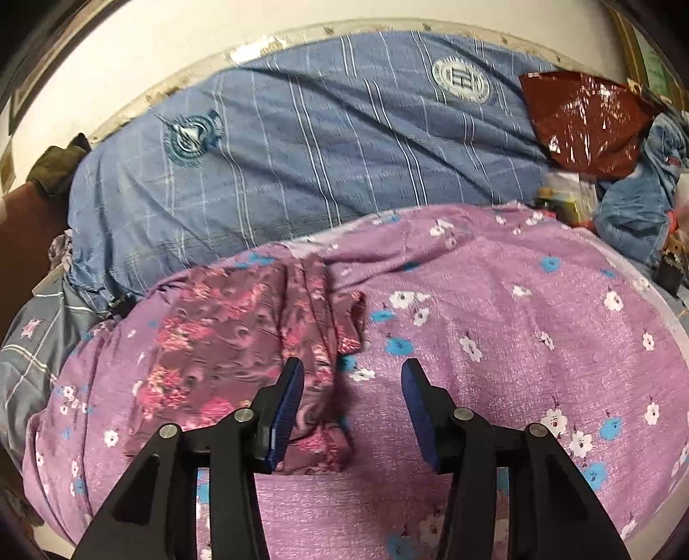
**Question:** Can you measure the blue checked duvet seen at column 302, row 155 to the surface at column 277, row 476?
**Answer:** 438 millimeters

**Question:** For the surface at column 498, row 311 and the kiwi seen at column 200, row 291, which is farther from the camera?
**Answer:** Not found

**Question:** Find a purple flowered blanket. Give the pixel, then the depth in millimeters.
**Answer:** column 517, row 345, 189 millimeters

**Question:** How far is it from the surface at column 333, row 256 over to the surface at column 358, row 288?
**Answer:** 88 millimeters

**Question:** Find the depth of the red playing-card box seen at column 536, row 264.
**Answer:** Not in this picture

